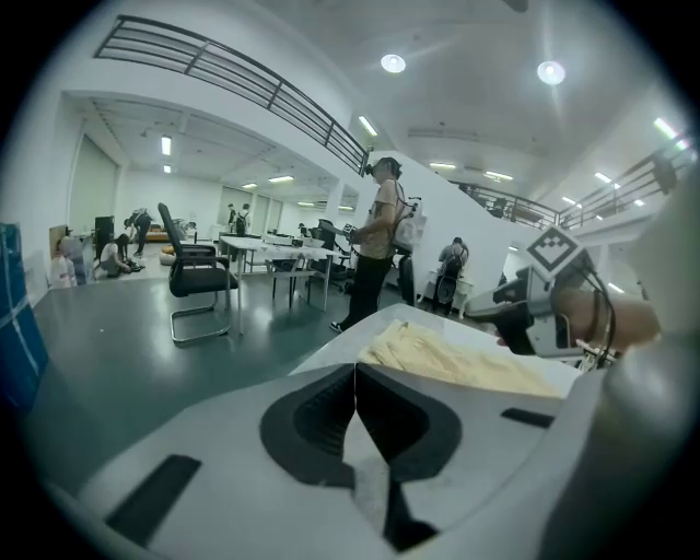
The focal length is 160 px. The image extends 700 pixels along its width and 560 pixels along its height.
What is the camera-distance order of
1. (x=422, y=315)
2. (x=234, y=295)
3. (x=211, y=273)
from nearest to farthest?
1. (x=422, y=315)
2. (x=211, y=273)
3. (x=234, y=295)

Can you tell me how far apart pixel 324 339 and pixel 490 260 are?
362.8cm

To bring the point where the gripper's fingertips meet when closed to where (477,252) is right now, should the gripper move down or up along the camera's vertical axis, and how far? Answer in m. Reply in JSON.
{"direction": "up", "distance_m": 0.665}

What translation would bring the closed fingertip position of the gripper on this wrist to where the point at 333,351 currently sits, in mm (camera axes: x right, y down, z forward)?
(-45, 84, 193)

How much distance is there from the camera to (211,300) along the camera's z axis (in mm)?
1572

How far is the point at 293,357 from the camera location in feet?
3.829

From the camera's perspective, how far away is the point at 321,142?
9.702 feet

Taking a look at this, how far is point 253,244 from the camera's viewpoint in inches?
48.02

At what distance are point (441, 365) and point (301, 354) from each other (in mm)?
1171

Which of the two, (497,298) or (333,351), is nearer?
(497,298)

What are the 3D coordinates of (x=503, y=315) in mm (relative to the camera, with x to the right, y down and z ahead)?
(209, 48, 178)

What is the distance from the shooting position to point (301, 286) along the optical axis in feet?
8.915

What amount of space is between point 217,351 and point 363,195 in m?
4.521

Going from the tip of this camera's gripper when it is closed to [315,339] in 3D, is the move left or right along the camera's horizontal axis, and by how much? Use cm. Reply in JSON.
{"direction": "left", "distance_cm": 34.6}

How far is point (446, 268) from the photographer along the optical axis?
8.770 ft

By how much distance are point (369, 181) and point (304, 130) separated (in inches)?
82.91

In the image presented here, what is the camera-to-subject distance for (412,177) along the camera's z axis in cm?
349.1

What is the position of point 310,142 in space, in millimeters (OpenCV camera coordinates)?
(-839, -2754, 2668)

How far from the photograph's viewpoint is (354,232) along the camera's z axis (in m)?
1.173

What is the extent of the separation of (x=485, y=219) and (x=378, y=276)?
3362mm

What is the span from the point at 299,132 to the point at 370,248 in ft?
10.003

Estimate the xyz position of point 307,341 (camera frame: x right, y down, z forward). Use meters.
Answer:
(-0.395, 0.547, 1.392)

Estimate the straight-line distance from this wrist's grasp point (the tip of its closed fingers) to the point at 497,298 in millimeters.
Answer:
206

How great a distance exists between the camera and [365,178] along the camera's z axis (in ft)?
13.587

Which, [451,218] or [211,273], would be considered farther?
[451,218]

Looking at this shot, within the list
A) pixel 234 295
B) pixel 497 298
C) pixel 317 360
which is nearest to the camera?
pixel 497 298
